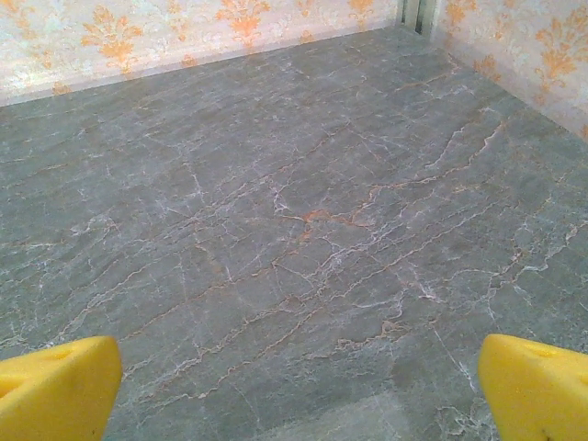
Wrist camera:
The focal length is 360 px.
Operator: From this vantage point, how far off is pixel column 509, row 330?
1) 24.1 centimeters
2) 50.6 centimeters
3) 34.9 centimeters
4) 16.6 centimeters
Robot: 4)
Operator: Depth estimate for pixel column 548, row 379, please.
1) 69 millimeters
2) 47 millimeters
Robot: 1)
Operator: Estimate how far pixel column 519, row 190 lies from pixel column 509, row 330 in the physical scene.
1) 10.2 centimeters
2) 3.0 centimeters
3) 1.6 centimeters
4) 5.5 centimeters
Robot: 1)
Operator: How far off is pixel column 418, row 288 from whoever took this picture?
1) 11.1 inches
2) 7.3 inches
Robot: 2)
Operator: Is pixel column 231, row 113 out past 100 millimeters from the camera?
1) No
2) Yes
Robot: 2)
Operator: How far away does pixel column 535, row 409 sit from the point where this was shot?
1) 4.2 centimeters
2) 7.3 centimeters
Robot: 2)
